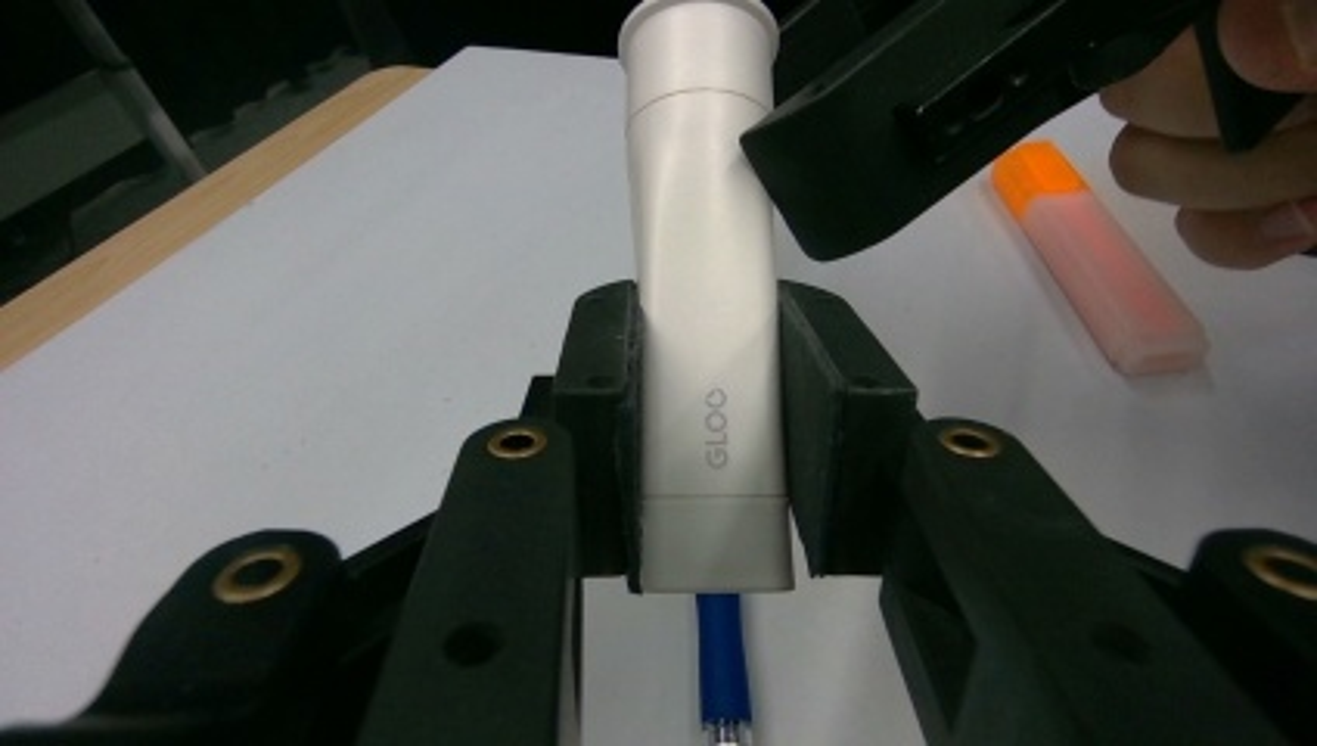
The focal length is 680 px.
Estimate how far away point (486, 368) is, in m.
0.252
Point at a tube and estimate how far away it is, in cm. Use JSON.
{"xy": [706, 312], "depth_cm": 9.1}
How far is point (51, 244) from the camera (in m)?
1.596
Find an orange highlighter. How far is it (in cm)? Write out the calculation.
Pixel: (1098, 259)
Opposite edges: (1062, 290), (1129, 240)
Span in pixels = sqrt((1129 - 1062)^2 + (290 - 240)^2) = 84 px
Physical span ≈ 2.7 cm
Distance = focal length * physical span / span in pixels = 680 * 2.7 / 84 = 21.9 cm
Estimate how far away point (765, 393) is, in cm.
9.2
